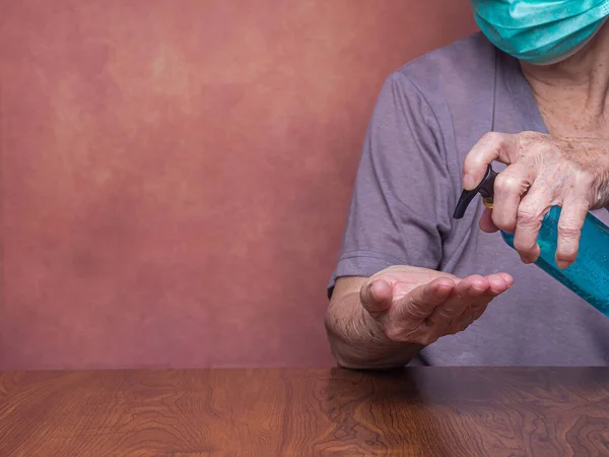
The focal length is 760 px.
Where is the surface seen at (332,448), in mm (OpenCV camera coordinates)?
(26, 203, 702)

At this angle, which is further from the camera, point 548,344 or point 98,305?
point 98,305

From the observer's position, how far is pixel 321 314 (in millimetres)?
1689

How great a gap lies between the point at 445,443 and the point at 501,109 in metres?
0.69

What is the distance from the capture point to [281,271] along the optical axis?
1664 millimetres

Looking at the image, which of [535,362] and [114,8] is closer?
[535,362]

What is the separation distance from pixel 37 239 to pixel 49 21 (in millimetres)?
453

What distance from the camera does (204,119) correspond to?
1612 millimetres

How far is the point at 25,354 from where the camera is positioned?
1651 mm

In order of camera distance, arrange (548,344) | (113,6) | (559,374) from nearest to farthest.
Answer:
(559,374), (548,344), (113,6)

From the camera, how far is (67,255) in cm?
163

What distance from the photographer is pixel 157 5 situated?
1.58 m

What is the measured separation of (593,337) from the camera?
3.85 feet

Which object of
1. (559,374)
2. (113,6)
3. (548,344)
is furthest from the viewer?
(113,6)

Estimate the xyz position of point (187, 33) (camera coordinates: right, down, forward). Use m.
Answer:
(-0.24, -0.41, 1.59)

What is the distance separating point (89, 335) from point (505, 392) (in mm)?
1047

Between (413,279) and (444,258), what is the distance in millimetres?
360

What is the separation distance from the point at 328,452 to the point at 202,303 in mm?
996

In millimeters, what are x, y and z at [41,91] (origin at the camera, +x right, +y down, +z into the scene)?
(-548, -284, 1582)

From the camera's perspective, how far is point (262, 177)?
1.64 metres

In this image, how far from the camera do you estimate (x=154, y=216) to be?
1.63 metres

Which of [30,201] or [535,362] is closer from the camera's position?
[535,362]

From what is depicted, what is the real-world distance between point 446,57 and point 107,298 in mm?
870
